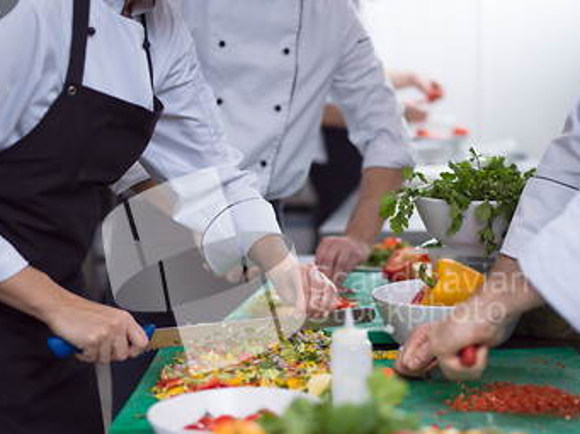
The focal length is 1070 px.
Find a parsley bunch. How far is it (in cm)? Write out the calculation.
Position in the image: (461, 194)
Endpoints: (381, 205), (533, 174)
Apparent size = √((533 − 381)² + (205 − 174)²) = 155 px
Physical size ≈ 20.6 cm
Depth = focal length × physical size ÷ apparent size = 1070 × 20.6 ÷ 155 = 142.2 cm
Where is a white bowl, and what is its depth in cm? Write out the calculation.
Position in the image: (216, 407)
Endpoints: (153, 429), (317, 397)
Apparent size = √((317 − 153)² + (429 − 397)²) = 167 px
Physical size ≈ 16.1 cm
Depth = focal length × physical size ÷ apparent size = 1070 × 16.1 ÷ 167 = 103.2 cm
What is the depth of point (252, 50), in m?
1.706
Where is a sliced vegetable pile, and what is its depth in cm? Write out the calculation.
Position in the image: (247, 365)
Endpoints: (157, 380), (329, 353)
Apparent size = √((329 − 157)² + (380 − 353)²) = 174 px
Physical size ≈ 20.1 cm
Depth = focal length × physical size ÷ apparent size = 1070 × 20.1 ÷ 174 = 123.6 cm
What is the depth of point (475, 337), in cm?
104.3
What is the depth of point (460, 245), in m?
1.469
